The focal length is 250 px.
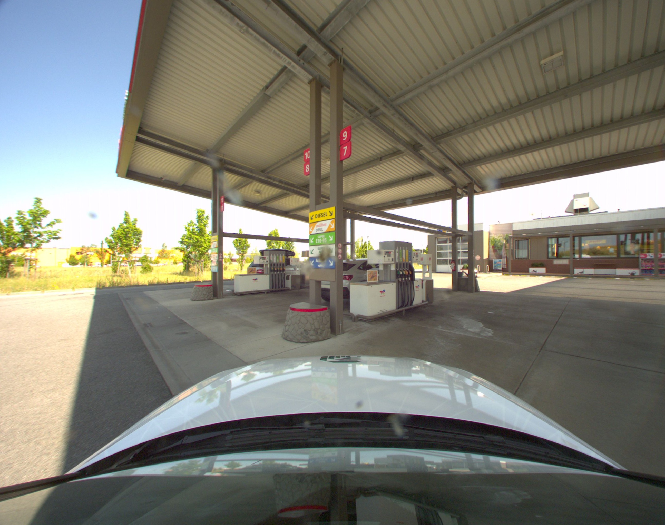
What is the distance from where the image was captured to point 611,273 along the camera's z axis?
56.1 ft

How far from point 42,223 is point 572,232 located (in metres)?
38.6

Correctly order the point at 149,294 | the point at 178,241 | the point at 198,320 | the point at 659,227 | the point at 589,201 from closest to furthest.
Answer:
the point at 198,320 < the point at 149,294 < the point at 659,227 < the point at 589,201 < the point at 178,241

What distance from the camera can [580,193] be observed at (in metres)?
20.5

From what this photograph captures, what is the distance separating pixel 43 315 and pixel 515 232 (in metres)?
28.2

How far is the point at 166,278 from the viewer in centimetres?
2101

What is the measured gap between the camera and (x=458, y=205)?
11283 mm

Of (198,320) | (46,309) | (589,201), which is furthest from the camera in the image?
(589,201)

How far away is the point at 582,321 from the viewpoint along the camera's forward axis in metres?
5.73

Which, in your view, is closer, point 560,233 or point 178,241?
point 560,233

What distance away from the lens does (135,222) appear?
68.2ft

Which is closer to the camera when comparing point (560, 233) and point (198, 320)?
point (198, 320)

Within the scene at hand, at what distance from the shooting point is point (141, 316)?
715 centimetres

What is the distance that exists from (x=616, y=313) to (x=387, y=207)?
35.7 ft

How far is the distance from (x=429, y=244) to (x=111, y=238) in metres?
31.8

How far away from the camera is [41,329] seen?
5.84 m

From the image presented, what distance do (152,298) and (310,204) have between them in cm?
942

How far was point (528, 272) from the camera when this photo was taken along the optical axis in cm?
2018

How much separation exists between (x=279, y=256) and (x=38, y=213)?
19.9m

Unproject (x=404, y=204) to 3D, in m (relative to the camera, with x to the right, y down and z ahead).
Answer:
(3.95, -3.23, 14.51)

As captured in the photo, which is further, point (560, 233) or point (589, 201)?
point (589, 201)

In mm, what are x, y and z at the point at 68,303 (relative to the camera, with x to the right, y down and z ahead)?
(-10529, 1652, 9769)

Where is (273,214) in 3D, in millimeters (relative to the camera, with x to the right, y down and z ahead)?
(-4677, -3408, 18373)
